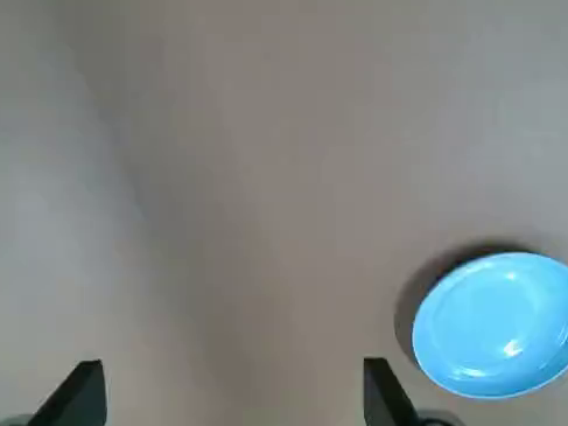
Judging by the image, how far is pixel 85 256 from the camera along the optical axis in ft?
1.689

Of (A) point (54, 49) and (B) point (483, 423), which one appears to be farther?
(B) point (483, 423)

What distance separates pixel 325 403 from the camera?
596mm

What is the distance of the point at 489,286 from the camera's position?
52.2 centimetres

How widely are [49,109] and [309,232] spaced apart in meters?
0.303

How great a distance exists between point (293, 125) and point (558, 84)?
25.6 centimetres

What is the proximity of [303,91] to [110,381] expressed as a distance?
0.445 meters

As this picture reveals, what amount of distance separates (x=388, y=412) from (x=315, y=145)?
1.221 ft

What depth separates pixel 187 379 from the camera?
58.4 centimetres

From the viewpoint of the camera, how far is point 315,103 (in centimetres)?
44.8

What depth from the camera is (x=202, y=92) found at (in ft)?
1.455

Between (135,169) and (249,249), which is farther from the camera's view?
(249,249)

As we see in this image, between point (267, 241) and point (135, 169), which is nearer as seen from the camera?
point (135, 169)

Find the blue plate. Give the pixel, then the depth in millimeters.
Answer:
(503, 322), 541 millimeters

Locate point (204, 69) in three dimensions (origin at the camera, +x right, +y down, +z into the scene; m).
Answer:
(-0.078, -0.140, 0.435)

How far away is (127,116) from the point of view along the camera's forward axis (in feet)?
1.483

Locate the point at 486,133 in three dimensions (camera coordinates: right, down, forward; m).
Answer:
(0.203, -0.080, 0.459)

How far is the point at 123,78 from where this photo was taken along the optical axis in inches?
17.23
